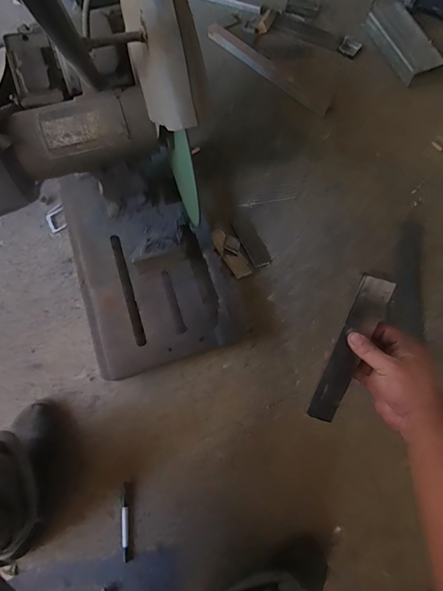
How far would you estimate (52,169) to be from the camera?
0.513m

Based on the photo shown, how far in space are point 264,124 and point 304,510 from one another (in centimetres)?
89.7

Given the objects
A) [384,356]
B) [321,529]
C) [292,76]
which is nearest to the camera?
[384,356]

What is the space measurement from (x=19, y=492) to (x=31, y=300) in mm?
412

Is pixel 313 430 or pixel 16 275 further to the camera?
pixel 16 275

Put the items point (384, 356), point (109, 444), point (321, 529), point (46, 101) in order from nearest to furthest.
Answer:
point (384, 356)
point (46, 101)
point (321, 529)
point (109, 444)

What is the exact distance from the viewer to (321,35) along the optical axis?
1.063 m

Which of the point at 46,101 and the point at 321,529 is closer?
the point at 46,101

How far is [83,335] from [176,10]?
0.656m

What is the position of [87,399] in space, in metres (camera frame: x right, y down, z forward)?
(-0.285, 0.222, 0.793)

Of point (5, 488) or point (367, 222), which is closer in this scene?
point (5, 488)

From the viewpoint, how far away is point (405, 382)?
42.7cm

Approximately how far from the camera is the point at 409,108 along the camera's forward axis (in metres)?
0.992

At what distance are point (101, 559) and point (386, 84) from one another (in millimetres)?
1294

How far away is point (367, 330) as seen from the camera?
0.480m

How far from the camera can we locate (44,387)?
80.6 centimetres

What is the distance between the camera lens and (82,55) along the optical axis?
358 mm

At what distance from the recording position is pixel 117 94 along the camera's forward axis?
1.610 feet

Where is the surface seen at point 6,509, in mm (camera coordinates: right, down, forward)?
(-338, 336, 586)

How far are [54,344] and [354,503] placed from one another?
69.5 centimetres

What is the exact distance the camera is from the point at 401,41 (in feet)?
3.264

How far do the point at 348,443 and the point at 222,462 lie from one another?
9.79 inches

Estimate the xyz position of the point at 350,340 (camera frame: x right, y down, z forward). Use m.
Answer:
(0.165, 0.058, 0.478)
